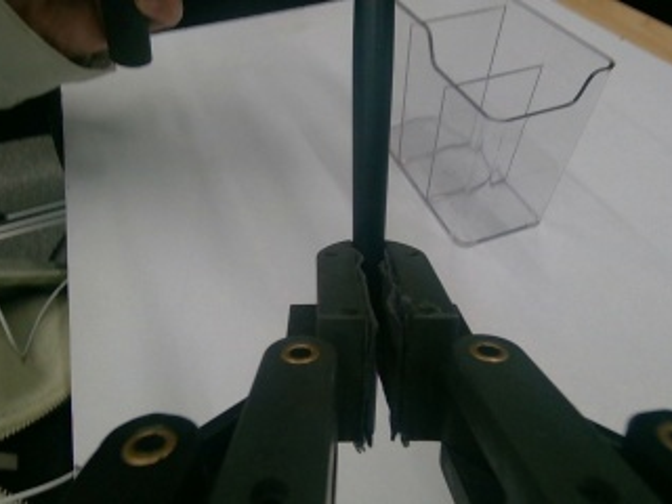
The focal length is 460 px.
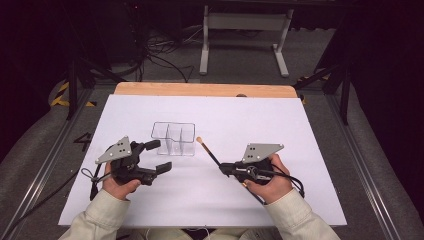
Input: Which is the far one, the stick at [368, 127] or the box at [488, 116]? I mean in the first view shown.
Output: The box
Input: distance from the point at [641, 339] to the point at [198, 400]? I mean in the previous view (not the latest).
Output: 21.9 centimeters
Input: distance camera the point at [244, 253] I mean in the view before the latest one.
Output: 27.0 centimeters
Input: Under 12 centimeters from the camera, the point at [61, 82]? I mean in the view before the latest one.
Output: No
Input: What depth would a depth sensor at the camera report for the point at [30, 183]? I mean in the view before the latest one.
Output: 135.1 centimeters
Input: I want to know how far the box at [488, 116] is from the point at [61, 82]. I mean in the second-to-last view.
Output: 26.5 centimeters
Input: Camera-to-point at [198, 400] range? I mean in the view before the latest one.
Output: 21.1 centimeters
